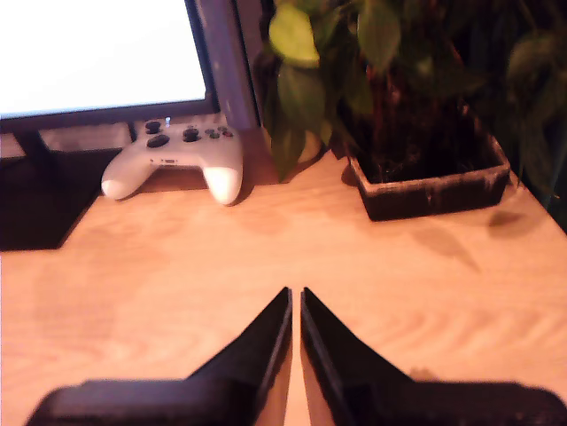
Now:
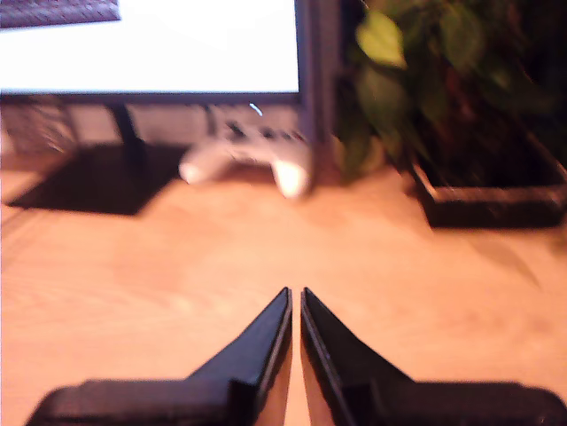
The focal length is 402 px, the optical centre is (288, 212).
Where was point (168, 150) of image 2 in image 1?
[85, 158]
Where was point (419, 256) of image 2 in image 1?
[363, 256]
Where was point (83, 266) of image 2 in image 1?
[1, 320]
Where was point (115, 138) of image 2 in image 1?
[21, 153]
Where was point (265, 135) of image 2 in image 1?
[190, 135]
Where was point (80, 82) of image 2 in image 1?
out of view
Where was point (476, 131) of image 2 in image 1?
[406, 113]
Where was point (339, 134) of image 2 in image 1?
[267, 127]
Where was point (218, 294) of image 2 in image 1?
[156, 333]
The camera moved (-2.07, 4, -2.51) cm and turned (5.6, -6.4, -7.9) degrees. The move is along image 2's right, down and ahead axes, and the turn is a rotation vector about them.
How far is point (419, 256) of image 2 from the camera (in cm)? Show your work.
Same point in image 1: (363, 256)
Lens distortion: small
With the camera's turn undone = (363, 256) rotated by (-5.6, 6.4, 7.9) degrees = (402, 312)
Parallax in y = 312 - 256 = 56 px
Pixels from centre = 312 - 212 = 100 px
Depth = (focal length * move down - pixels from centre * move ahead) / parallax = (402 * 4 - 100 * (-2.51)) / 56 = (1608 - (-251)) / 56 = 1859 / 56 = 33.2 cm
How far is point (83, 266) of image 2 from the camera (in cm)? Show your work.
Same point in image 1: (1, 320)
Lens distortion: small
With the camera's turn undone = (1, 320) rotated by (-5.6, 6.4, 7.9) degrees = (44, 318)
Parallax in y = 318 - 266 = 52 px
Pixels from centre = 318 - 212 = 106 px
Depth = (focal length * move down - pixels from centre * move ahead) / parallax = (402 * 4 - 106 * (-2.51)) / 52 = (1608 - (-266.06)) / 52 = 1874.06 / 52 = 36.0 cm
